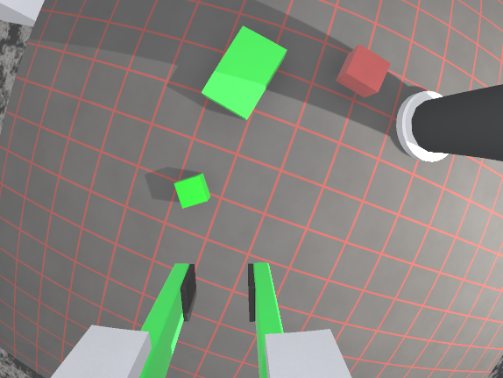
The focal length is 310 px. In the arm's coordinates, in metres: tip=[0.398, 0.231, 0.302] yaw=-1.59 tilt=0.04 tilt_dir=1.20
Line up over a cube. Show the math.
Cube: pixel (192, 190)
Spot straight below the gripper: (241, 194)
Error right in the image ≈ -0.054 m
Error up in the image ≈ 0.010 m
Image right, in the arm's axes = (cos(yaw), sin(yaw)) = (cos(-1.59), sin(-1.59)) = (-0.019, -1.000)
Image up, in the arm's axes = (-sin(yaw), cos(yaw)) = (1.000, -0.019)
Move = error right · image right + error up · image up = -0.054 · (-0.019, -1.000) + 0.010 · (1.000, -0.019) = (0.011, 0.054) m
Goal = tip + move = (0.398, 0.231) + (0.011, 0.054) = (0.409, 0.285) m
Distance to move = √(0.011² + 0.054²) = 0.055 m
Lined up before the move (within 0.02 m)? 0.055 ≥ 0.02, so no
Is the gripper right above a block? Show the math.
Block: pixel (244, 73)
Spot straight below the gripper: (241, 194)
Error right in the image ≈ 0.009 m
Error up in the image ≈ 0.138 m
Image right, in the arm's axes = (cos(yaw), sin(yaw)) = (cos(-1.59), sin(-1.59)) = (-0.019, -1.000)
Image up, in the arm's axes = (-sin(yaw), cos(yaw)) = (1.000, -0.019)
Move = error right · image right + error up · image up = 0.009 · (-0.019, -1.000) + 0.138 · (1.000, -0.019) = (0.138, -0.012) m
Goal = tip + move = (0.398, 0.231) + (0.138, -0.012) = (0.536, 0.219) m
Distance to move = √(0.138² + (-0.012)²) = 0.139 m
Lined up (within 0.02 m)? 0.139 ≥ 0.02, so no
